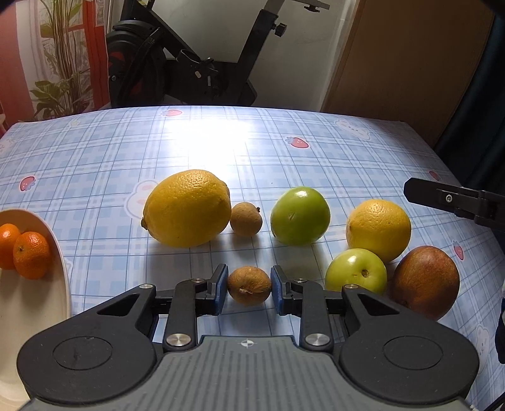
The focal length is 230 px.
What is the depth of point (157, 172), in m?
0.199
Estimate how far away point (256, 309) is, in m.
0.138
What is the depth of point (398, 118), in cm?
39.5
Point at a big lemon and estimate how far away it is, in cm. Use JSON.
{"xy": [188, 209], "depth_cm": 13.0}
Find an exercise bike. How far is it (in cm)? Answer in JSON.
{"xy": [141, 73], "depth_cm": 69.0}
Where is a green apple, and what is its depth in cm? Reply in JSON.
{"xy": [300, 214], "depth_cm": 13.9}
